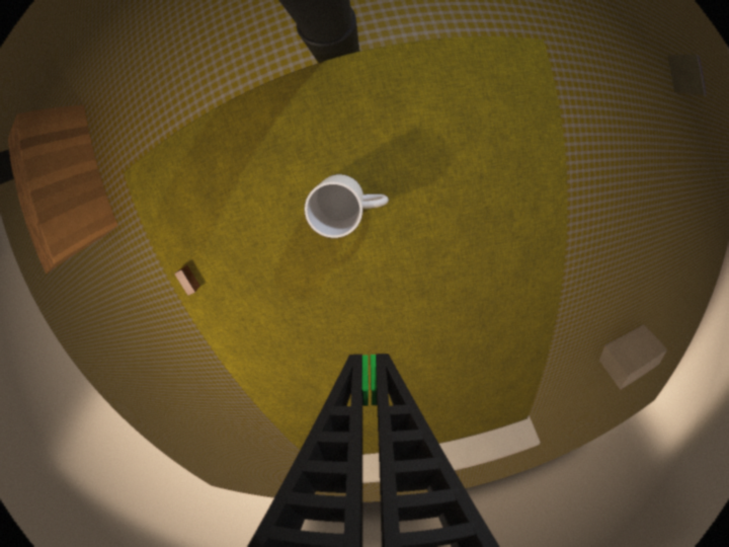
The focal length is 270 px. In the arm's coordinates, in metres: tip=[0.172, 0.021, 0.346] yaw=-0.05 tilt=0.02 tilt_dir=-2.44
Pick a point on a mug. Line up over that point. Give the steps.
Mug: at (338, 206)
Where the gripper would land: (369, 203)
Offset right in the image ≈ -0.048 m
Offset up in the image ≈ -0.018 m
Image right, in the arm's axes = (cos(yaw), sin(yaw)) = (cos(-0.05), sin(-0.05)) = (0.999, -0.050)
Image up, in the arm's axes = (-sin(yaw), cos(yaw)) = (0.050, 0.999)
Move = offset right × image right + offset up × image up = -0.048 × (0.999, -0.050) + (-0.018) × (0.050, 0.999) = (-0.049, -0.016) m
New position = tip + move = (0.172, 0.021) + (-0.049, -0.016) = (0.123, 0.005) m
Distance to move = √((-0.049)² + (-0.016)²) = 0.052 m
Lined up to begin with (within 0.02 m)? 0.052 ≥ 0.02, so no
